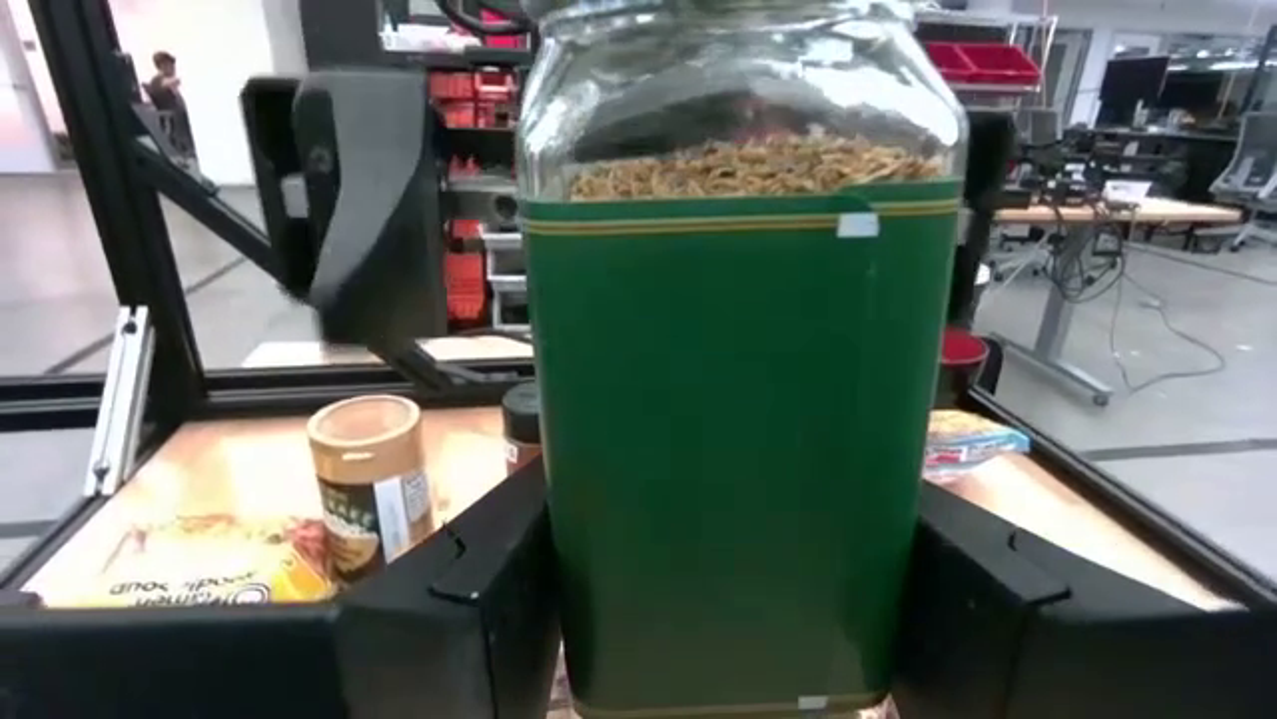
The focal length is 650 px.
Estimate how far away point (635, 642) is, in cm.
7.8
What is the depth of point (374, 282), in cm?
11.6
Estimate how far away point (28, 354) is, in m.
2.497
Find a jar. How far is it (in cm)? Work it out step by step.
Position in the image: (729, 400)
Edges: (537, 359), (938, 359)
Size in the image = 938 − 537 = 401 px
Actual size ≈ 4.3 cm
Depth = focal length × actual size ÷ size in the image = 650 × 4.3 ÷ 401 = 7.0 cm
